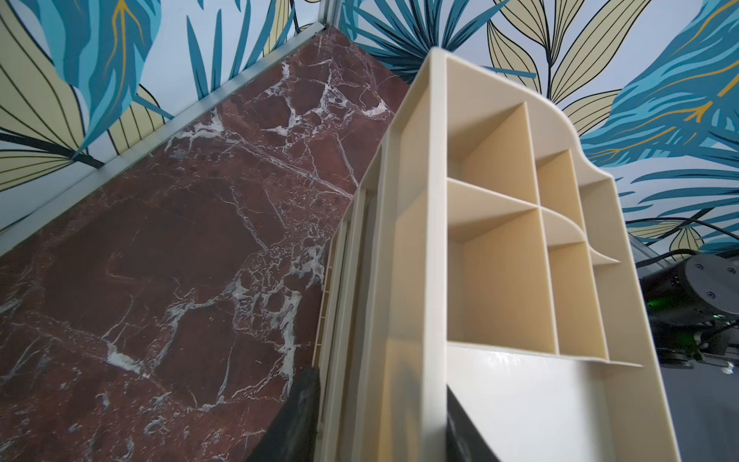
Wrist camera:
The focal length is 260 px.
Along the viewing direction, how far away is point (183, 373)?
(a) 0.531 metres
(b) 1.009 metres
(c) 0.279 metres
c
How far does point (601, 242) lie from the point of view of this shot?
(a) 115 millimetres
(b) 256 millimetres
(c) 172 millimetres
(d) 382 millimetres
c
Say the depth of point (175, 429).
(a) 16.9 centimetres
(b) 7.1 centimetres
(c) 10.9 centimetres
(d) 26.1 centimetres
d
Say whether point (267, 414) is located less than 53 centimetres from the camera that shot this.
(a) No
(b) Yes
b
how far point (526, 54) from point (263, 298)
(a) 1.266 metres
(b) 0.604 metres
b
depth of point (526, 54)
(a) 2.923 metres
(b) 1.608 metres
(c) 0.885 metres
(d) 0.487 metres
d
